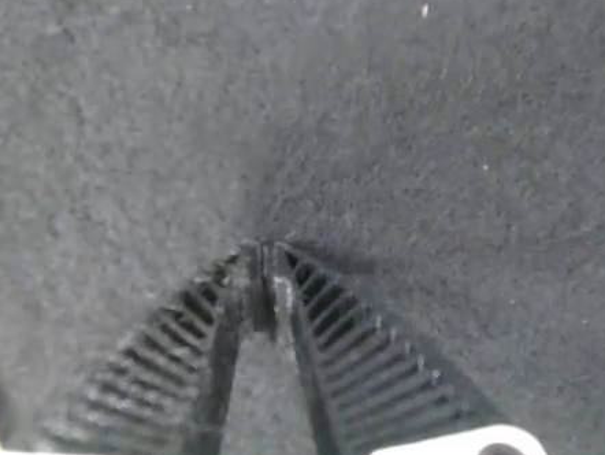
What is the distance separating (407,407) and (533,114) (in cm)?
6.0

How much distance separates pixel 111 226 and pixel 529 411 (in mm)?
94

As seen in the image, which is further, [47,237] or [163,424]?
[47,237]

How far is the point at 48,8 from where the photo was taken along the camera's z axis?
11.3cm

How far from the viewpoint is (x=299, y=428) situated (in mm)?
137

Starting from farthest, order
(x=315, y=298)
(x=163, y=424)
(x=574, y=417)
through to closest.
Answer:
(x=574, y=417)
(x=315, y=298)
(x=163, y=424)

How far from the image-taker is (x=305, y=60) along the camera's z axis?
113 millimetres

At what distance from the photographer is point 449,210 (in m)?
0.120

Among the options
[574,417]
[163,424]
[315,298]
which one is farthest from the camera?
[574,417]

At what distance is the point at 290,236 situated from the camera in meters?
0.124

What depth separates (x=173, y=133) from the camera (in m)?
0.119

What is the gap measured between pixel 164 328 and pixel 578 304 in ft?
0.263

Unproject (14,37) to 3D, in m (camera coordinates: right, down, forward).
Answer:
(-0.054, -0.036, 0.115)

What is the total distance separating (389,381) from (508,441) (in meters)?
0.019

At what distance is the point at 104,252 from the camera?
0.128 m

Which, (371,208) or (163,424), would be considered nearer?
(163,424)

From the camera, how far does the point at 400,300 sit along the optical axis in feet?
0.416

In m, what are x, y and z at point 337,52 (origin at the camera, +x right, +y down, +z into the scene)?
(0.006, -0.032, 0.113)

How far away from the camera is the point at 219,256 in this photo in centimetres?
12.6

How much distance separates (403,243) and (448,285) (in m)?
0.013

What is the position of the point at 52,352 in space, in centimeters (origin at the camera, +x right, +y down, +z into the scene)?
(-5.3, 2.6, 13.5)

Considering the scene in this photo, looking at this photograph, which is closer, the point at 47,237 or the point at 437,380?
the point at 437,380

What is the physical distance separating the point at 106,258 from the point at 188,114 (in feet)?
0.113
